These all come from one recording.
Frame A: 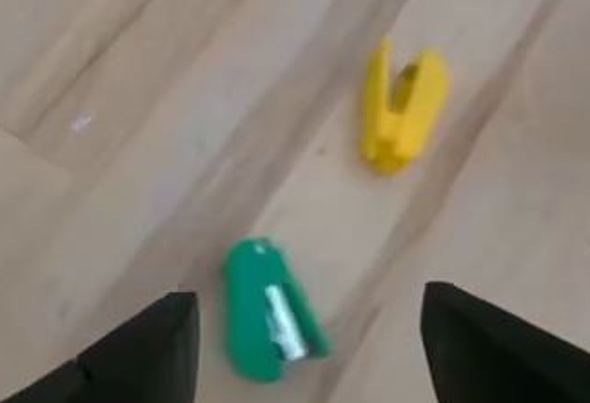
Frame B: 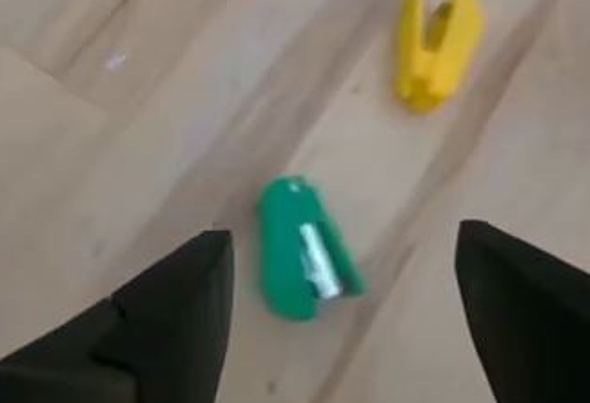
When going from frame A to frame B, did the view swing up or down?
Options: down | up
down
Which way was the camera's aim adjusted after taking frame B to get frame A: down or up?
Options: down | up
up
